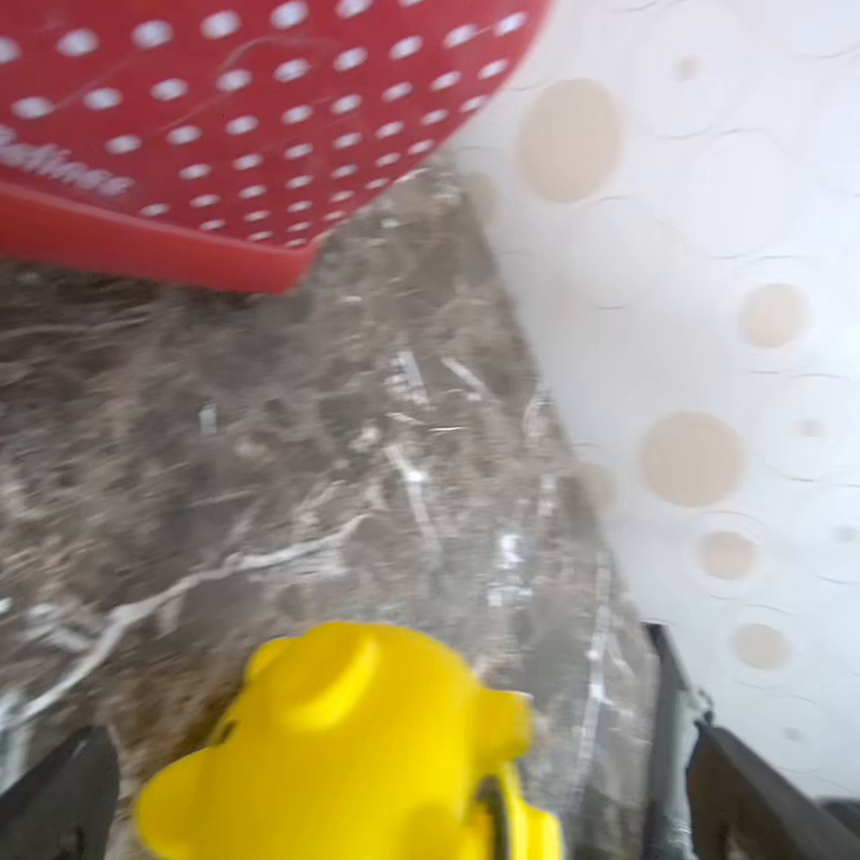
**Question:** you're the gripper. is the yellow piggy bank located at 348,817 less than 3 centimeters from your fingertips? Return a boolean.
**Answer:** false

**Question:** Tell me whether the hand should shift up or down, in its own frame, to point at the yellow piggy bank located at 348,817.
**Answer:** down

